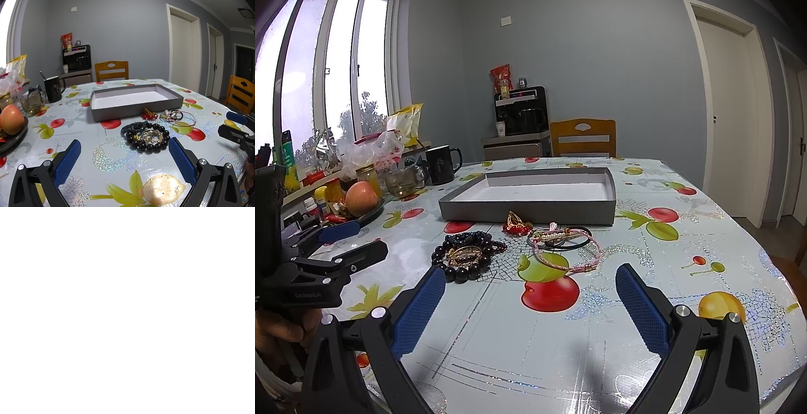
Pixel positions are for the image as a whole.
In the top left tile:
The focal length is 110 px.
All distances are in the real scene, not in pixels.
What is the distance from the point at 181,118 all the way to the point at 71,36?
163.4 cm

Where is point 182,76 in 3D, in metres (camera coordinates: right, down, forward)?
(1.102, -0.550, 1.939)

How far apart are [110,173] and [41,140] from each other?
0.20 m

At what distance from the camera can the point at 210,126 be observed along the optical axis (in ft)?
0.76

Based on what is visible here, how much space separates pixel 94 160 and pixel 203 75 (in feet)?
8.95

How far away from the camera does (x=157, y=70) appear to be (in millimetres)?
1702

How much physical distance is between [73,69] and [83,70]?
309 mm

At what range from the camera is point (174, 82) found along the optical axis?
1.90 m

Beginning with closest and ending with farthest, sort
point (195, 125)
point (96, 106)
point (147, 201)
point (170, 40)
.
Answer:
point (147, 201), point (195, 125), point (96, 106), point (170, 40)

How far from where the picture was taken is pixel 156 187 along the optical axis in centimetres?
11.2

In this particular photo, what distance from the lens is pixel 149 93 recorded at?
47.8 centimetres

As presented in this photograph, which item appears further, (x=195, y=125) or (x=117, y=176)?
(x=195, y=125)

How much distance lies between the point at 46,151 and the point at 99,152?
122 mm

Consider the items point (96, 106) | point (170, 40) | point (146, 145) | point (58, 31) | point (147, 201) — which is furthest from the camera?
point (170, 40)

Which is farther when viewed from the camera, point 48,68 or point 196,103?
point 48,68

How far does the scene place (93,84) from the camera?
0.67 m

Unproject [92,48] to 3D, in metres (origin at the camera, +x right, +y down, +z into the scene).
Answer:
(-0.475, -0.769, 1.332)

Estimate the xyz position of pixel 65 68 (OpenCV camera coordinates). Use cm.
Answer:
(-81.8, -47.8, 123.6)

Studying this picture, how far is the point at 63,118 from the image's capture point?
301 mm

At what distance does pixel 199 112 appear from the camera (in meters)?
0.31

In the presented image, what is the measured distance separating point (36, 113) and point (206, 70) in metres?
2.94

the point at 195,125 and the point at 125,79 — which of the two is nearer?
the point at 195,125

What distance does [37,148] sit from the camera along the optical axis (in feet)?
0.55
